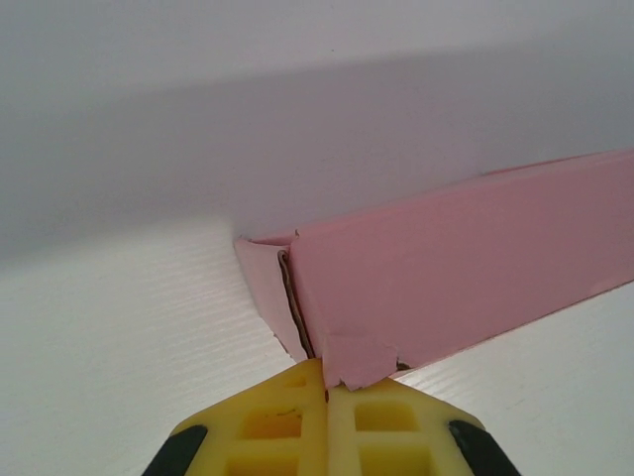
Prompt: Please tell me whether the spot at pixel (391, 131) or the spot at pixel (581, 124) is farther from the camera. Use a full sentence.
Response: Of the two, the spot at pixel (391, 131) and the spot at pixel (581, 124), the farther is the spot at pixel (581, 124).

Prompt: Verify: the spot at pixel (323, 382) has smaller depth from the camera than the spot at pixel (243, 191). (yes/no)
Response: yes

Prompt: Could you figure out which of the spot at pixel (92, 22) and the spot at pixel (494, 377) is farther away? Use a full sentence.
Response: Between the spot at pixel (92, 22) and the spot at pixel (494, 377), the greater distance from the camera belongs to the spot at pixel (494, 377).

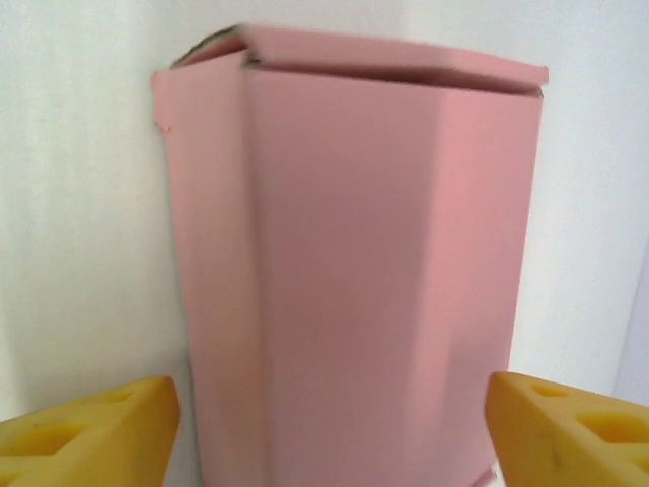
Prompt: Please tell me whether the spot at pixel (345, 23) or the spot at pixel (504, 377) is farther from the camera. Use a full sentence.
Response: Of the two, the spot at pixel (345, 23) and the spot at pixel (504, 377), the farther is the spot at pixel (345, 23).

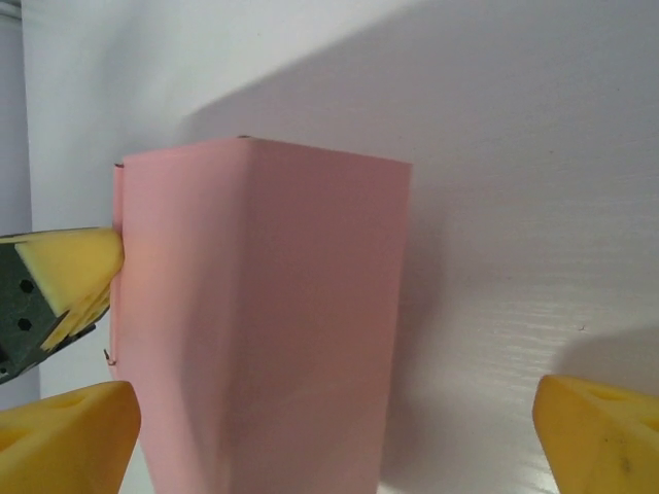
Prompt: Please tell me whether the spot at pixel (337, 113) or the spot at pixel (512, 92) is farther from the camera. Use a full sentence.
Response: Of the two, the spot at pixel (337, 113) and the spot at pixel (512, 92), the farther is the spot at pixel (337, 113).

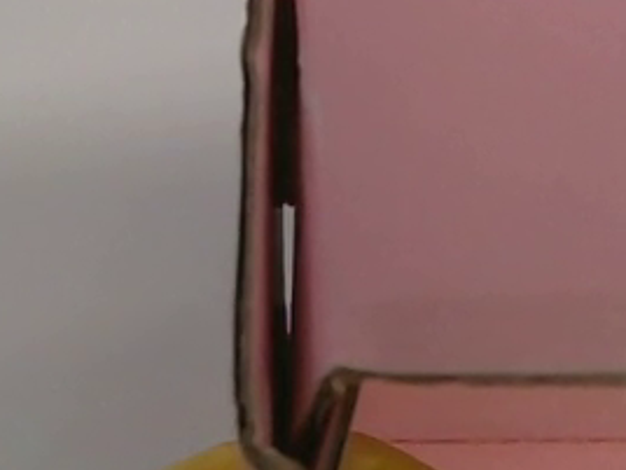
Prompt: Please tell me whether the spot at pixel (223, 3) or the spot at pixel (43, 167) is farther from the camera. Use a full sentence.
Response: Of the two, the spot at pixel (223, 3) and the spot at pixel (43, 167), the farther is the spot at pixel (223, 3).

